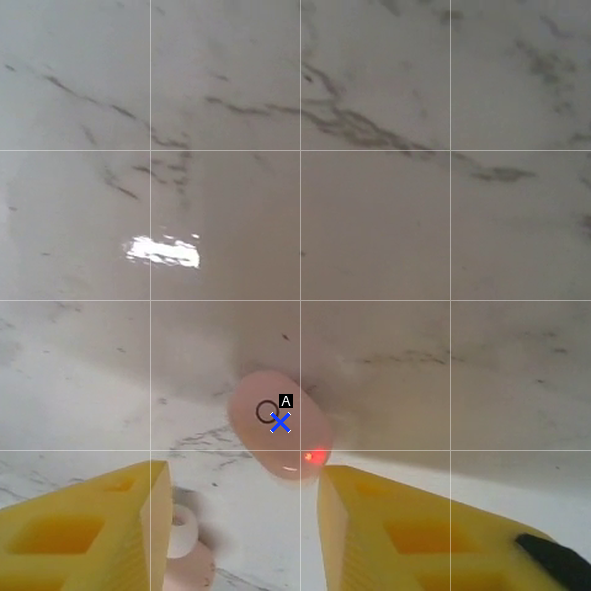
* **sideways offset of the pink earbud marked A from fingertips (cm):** right 0.6
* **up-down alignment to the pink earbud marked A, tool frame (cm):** up 1.1
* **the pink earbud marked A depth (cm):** 9.2
